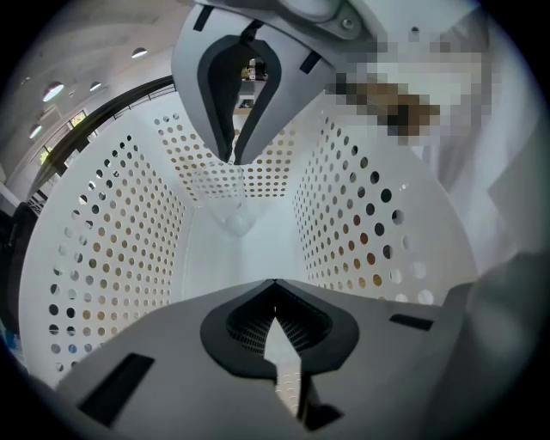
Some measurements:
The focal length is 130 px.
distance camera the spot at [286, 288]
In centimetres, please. 8.7cm.
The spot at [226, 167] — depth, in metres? 0.178m.
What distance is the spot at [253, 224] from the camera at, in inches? 10.5in.
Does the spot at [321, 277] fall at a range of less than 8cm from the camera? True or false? False.
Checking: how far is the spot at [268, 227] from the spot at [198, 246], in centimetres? 15.3cm.
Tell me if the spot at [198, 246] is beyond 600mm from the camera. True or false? False.
